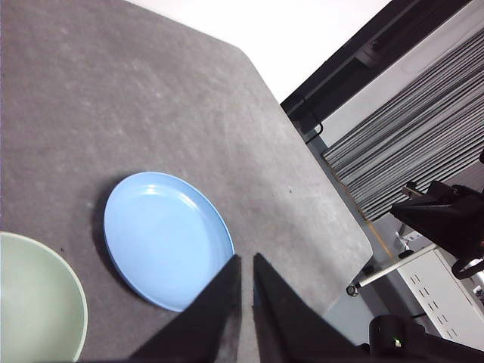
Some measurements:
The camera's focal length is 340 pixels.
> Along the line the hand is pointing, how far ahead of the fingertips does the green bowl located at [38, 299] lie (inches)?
5.9 inches
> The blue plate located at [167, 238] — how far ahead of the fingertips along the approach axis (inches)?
11.8 inches
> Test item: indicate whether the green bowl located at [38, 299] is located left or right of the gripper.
Left
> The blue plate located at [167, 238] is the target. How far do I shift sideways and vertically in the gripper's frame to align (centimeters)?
Left: 10.9 centimeters; down: 16.1 centimeters
